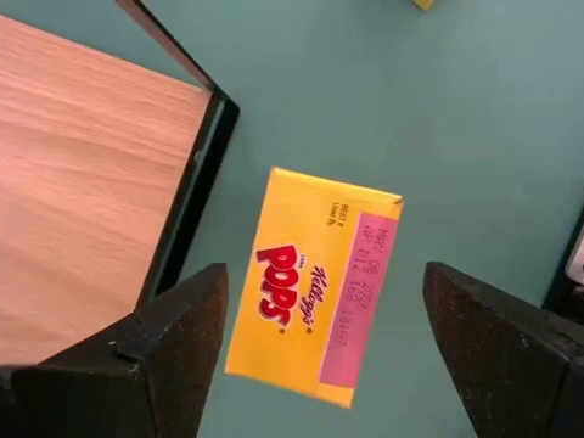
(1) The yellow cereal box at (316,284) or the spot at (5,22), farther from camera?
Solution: the spot at (5,22)
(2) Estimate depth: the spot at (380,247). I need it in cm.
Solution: 12.0cm
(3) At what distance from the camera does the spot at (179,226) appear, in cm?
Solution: 22.5cm
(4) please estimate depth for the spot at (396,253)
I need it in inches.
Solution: 9.5in
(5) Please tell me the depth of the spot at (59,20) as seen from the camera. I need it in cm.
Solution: 26.2cm
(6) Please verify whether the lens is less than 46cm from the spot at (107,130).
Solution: yes
